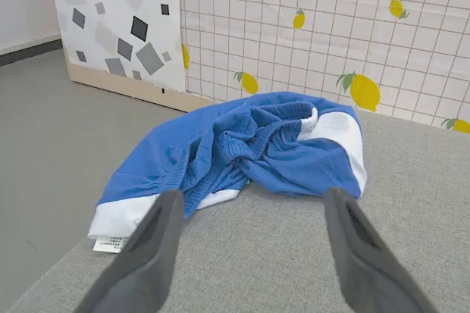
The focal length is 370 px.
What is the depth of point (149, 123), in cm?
122.1
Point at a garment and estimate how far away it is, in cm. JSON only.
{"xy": [275, 139], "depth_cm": 33.9}
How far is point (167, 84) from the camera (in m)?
1.245
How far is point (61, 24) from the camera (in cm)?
133.5
